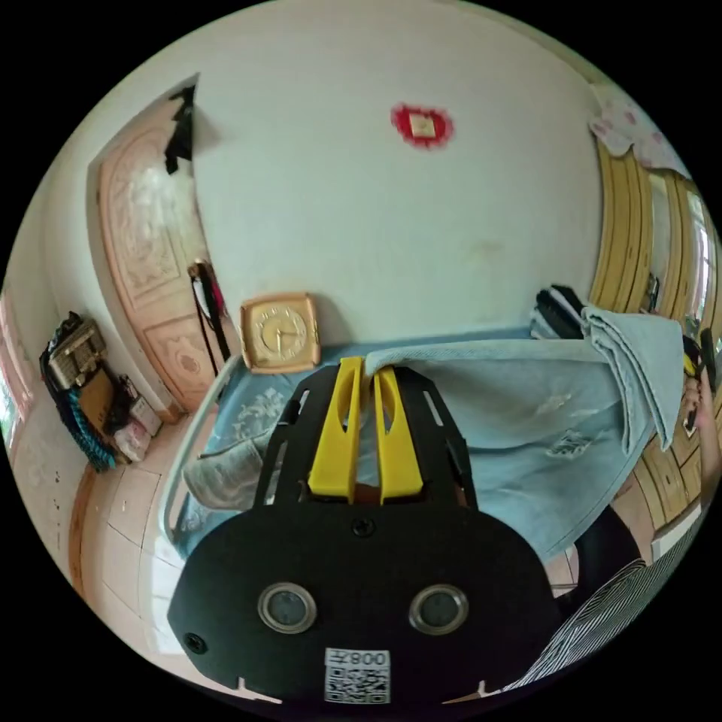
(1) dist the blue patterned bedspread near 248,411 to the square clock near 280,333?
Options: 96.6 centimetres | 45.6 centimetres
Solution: 45.6 centimetres
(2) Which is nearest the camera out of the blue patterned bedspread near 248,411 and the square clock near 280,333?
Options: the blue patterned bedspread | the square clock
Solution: the blue patterned bedspread
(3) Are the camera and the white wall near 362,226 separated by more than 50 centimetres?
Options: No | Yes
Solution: Yes
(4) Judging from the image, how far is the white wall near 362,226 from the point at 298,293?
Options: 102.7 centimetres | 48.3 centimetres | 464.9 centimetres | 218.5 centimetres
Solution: 48.3 centimetres
